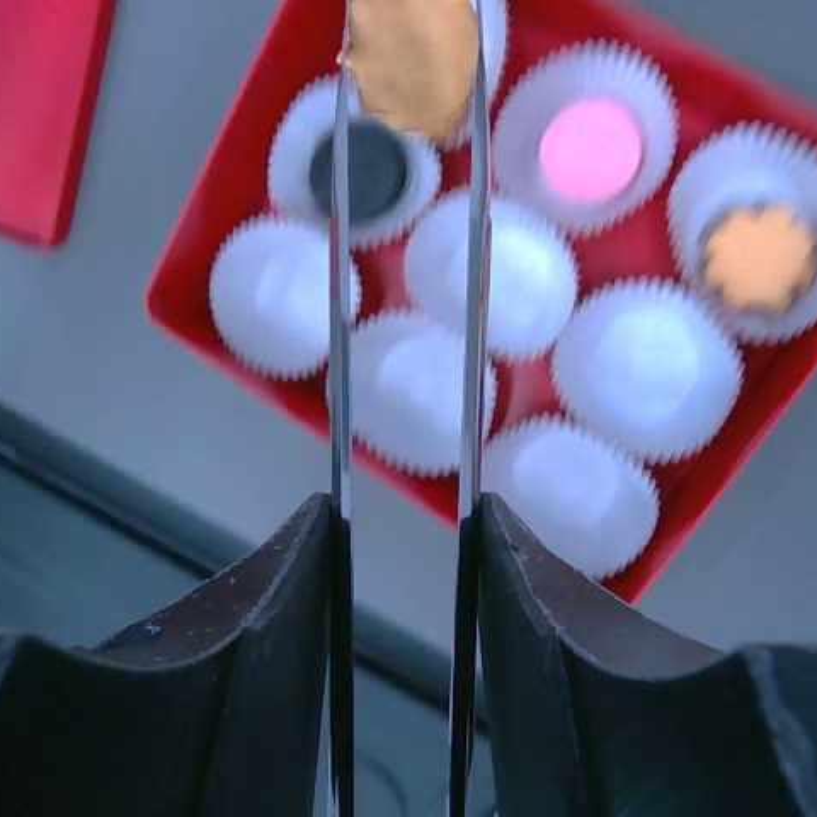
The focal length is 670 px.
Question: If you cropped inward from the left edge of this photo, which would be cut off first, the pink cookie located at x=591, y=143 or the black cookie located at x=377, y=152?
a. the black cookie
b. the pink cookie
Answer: a

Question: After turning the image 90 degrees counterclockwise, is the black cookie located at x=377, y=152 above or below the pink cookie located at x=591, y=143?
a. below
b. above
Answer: a

